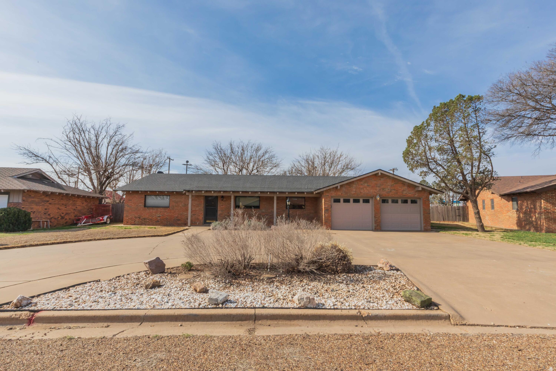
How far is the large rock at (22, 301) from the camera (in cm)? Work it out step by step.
Edges: (9, 305), (31, 298)
Real size ≈ 33.6 cm
Size in the image = √((31 - 9)² + (305 - 298)²) = 23 px
Focal length ≈ 260 px
Depth = focal length · real size / size in the image = 260 · 33.6 / 23 = 379.8 cm
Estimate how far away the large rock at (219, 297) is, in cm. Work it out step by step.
Edges: (208, 297), (228, 296)
Real size ≈ 30.4 cm
Size in the image = √((228 - 208)² + (297 - 296)²) = 20 px
Depth = focal length · real size / size in the image = 260 · 30.4 / 20 = 395.2 cm
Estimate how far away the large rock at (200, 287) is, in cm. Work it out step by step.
Edges: (193, 283), (205, 292)
Real size ≈ 25.1 cm
Size in the image = √((205 - 193)² + (292 - 283)²) = 15 px
Depth = focal length · real size / size in the image = 260 · 25.1 / 15 = 435.1 cm
